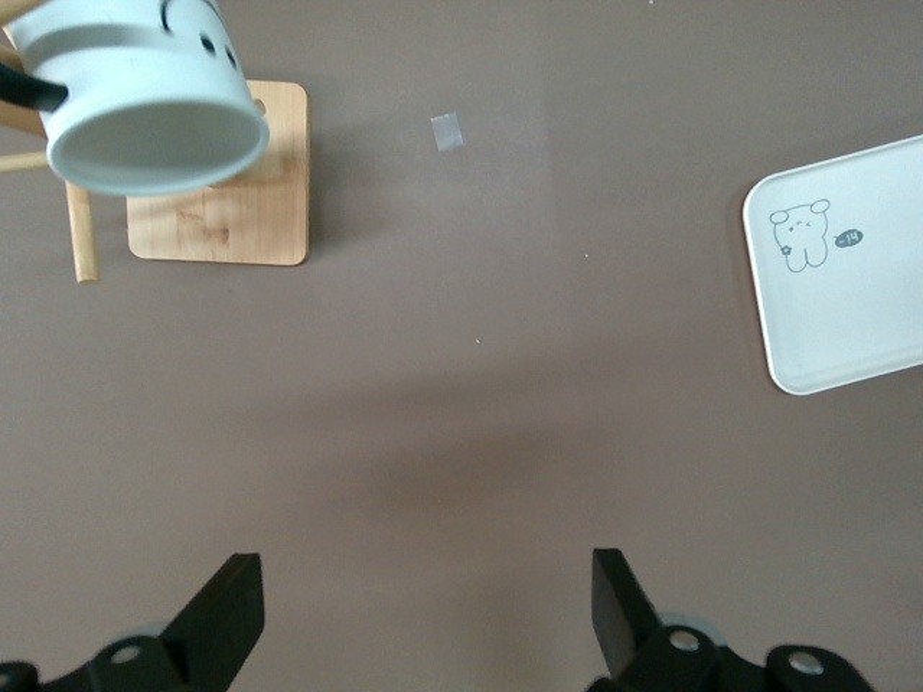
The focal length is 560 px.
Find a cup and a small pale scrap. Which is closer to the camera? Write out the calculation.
Cup: at (136, 82), depth ≈ 22.0 cm
Small pale scrap: at (447, 130), depth ≈ 51.1 cm
Comparison: 22.0 < 51.1
Closer: cup
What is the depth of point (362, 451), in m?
0.557
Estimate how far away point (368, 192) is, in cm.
51.7
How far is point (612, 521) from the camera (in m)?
0.579
